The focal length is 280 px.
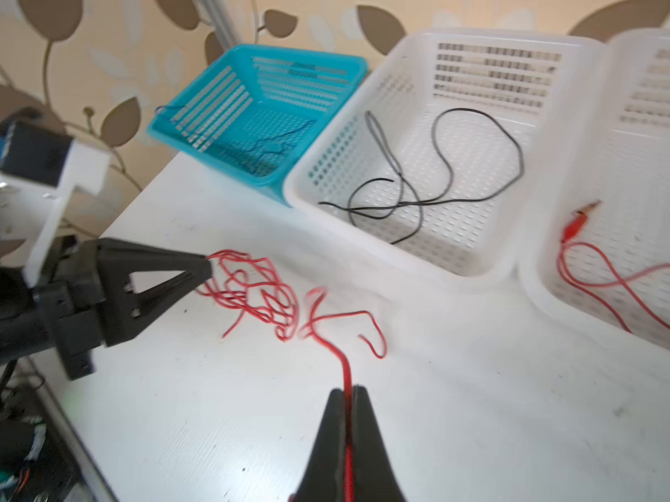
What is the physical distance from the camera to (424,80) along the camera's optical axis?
0.452 m

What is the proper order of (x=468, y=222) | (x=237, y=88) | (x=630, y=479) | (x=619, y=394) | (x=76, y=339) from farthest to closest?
(x=237, y=88) > (x=468, y=222) > (x=619, y=394) > (x=630, y=479) > (x=76, y=339)

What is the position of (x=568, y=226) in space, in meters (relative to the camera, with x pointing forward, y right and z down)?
(0.311, 0.269, -0.027)

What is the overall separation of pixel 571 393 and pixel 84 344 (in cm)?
39.3

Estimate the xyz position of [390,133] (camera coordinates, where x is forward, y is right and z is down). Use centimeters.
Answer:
(44.5, 9.2, -17.8)

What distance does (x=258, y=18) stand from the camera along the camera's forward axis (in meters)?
0.633

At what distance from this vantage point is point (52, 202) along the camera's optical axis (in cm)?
18.1

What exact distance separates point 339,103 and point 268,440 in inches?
16.08

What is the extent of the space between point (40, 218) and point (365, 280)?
29.8 centimetres

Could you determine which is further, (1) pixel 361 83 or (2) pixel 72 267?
(1) pixel 361 83

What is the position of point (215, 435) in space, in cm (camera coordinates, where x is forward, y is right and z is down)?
(34.0, -13.9, 20.2)

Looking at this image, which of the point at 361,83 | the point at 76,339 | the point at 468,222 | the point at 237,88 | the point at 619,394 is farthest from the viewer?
the point at 237,88

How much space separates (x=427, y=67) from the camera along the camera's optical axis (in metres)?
0.440

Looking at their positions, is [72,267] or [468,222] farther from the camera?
[468,222]

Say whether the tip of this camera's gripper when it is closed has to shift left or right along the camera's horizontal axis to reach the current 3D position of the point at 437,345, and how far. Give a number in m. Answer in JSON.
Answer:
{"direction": "right", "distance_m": 0.111}

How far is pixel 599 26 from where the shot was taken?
0.340m

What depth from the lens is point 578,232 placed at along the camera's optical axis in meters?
0.305

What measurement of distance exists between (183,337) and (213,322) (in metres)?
0.049

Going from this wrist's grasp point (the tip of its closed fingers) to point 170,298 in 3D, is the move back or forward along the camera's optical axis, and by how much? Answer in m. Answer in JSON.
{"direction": "forward", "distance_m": 0.149}

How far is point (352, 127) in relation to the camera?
1.270ft

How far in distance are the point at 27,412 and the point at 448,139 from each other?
713 millimetres

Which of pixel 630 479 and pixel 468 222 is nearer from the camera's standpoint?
pixel 630 479

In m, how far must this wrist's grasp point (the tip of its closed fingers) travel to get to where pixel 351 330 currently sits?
0.256

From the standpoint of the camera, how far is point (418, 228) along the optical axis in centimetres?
37.3

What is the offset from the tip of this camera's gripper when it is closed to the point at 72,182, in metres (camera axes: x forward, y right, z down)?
(0.087, -0.167, -0.089)

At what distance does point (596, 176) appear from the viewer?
1.091ft

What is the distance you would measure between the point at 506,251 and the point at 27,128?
13.02 inches
